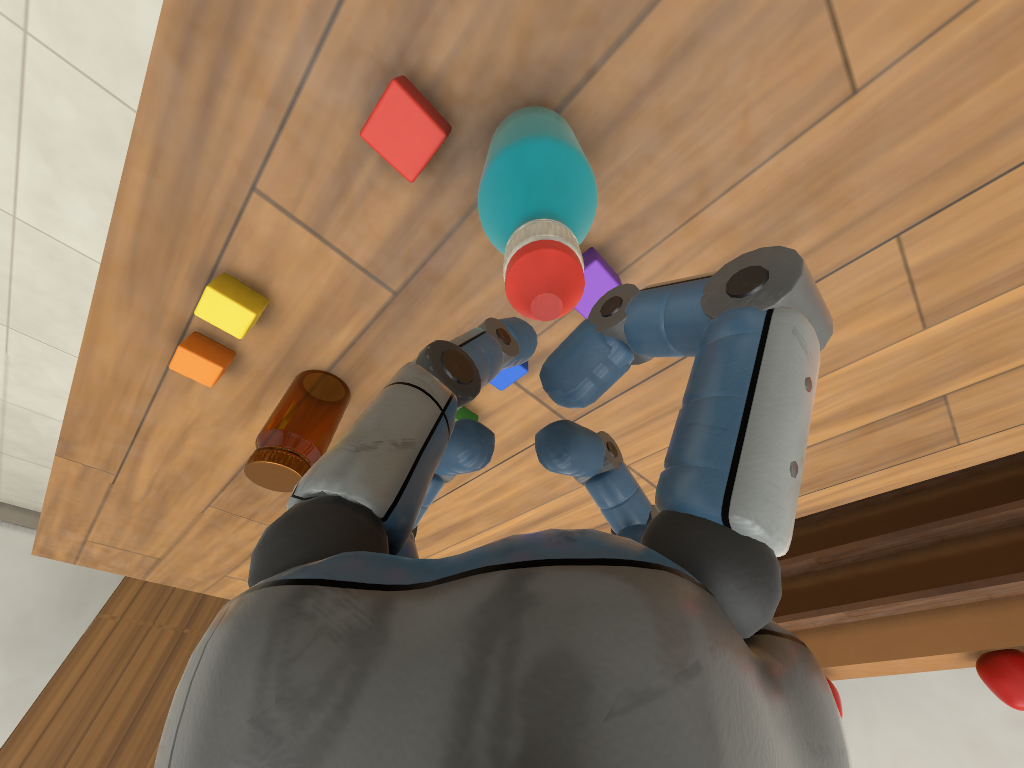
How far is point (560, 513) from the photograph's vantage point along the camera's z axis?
2.261 ft

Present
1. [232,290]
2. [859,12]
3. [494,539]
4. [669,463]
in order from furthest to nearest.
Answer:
[494,539] > [232,290] > [859,12] > [669,463]

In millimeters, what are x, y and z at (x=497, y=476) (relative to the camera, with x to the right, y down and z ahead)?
(-24, 151, 607)

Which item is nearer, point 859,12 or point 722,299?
point 722,299

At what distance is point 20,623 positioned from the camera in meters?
2.29

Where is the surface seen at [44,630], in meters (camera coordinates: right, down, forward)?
(-2.943, 1.552, 2.342)

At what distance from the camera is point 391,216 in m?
0.33

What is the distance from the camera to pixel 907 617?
1.27 m

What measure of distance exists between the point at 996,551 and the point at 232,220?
214.2cm

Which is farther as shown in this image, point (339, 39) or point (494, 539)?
point (494, 539)

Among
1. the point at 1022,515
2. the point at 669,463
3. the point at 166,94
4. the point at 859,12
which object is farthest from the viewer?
the point at 1022,515

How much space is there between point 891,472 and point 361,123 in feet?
2.74

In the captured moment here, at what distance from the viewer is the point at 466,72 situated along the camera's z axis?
10.14 inches

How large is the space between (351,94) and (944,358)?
652mm

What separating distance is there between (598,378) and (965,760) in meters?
2.83

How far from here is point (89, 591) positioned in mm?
2547

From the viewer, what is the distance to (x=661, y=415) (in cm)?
49.8

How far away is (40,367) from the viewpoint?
161.6cm

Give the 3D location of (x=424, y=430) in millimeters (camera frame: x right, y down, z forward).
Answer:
(-15, 8, 62)

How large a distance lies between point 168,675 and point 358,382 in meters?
2.56

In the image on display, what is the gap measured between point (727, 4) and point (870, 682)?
2841 millimetres

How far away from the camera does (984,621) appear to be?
1159 millimetres

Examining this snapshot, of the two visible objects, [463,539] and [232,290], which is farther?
[463,539]
